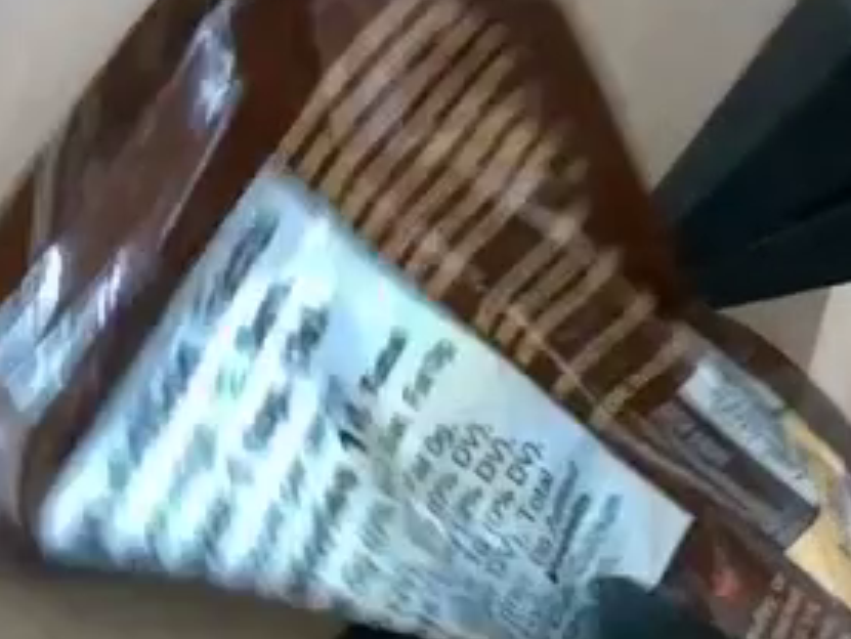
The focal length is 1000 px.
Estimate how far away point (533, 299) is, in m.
0.100
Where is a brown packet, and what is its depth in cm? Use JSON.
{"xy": [324, 373], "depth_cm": 9.5}
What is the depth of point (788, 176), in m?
0.097
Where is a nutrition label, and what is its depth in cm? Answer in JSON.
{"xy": [324, 462], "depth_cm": 9.5}
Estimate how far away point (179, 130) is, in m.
0.091
